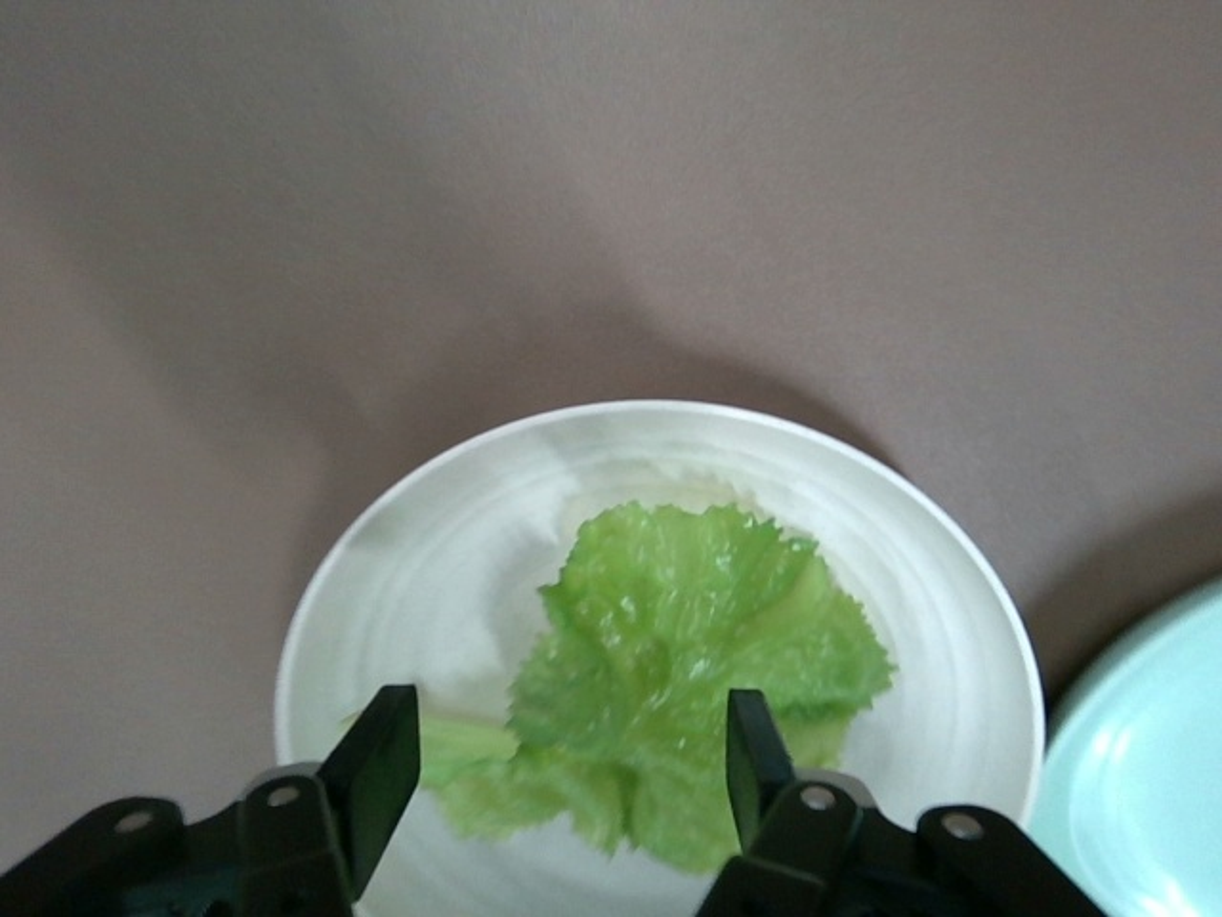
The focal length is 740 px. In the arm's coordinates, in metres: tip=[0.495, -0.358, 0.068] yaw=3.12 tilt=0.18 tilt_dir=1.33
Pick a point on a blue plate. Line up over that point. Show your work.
Blue plate: at (1127, 816)
Going straight down, the gripper lands at: (588, 632)
Error right in the image ≈ 0.174 m
Error up in the image ≈ -0.073 m
Image right, in the arm's axes = (cos(yaw), sin(yaw)) = (cos(3.12), sin(3.12)) = (-1.000, 0.022)
Image up, in the arm's axes = (-sin(yaw), cos(yaw)) = (-0.022, -1.000)
Move = error right · image right + error up · image up = 0.174 · (-1.000, 0.022) + (-0.073) · (-0.022, -1.000) = (-0.172, 0.077) m
Target = tip + move = (0.495, -0.358) + (-0.172, 0.077) = (0.323, -0.281) m
Distance to move = √((-0.172)² + 0.077²) = 0.188 m
Already lined up (within 0.02 m)? 0.188 ≥ 0.02, so no
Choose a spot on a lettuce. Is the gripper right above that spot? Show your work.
Lettuce: at (676, 606)
Going straight down, the gripper lands at: (588, 632)
Error right in the image ≈ 0.025 m
Error up in the image ≈ 0.009 m
Image right, in the arm's axes = (cos(yaw), sin(yaw)) = (cos(3.12), sin(3.12)) = (-1.000, 0.022)
Image up, in the arm's axes = (-sin(yaw), cos(yaw)) = (-0.022, -1.000)
Move = error right · image right + error up · image up = 0.025 · (-1.000, 0.022) + 0.009 · (-0.022, -1.000) = (-0.025, -0.008) m
Target = tip + move = (0.495, -0.358) + (-0.025, -0.008) = (0.470, -0.366) m
Distance to move = √((-0.025)² + (-0.008)²) = 0.026 m
Lined up (within 0.02 m)? 0.026 ≥ 0.02, so no
